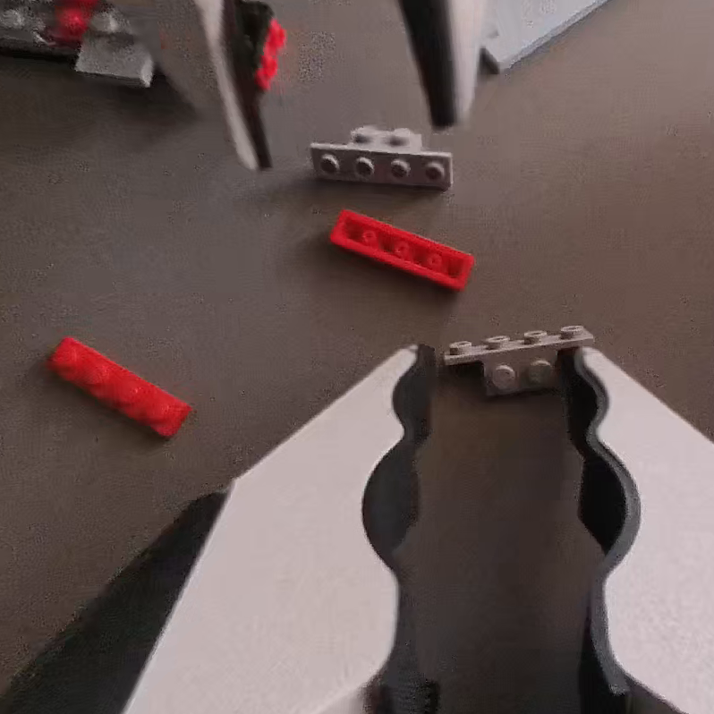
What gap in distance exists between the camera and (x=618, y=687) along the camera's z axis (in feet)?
0.21

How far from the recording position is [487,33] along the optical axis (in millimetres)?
180

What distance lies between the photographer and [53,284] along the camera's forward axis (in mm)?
183

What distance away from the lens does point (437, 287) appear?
16.4cm

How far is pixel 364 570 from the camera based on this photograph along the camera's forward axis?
8.2 centimetres
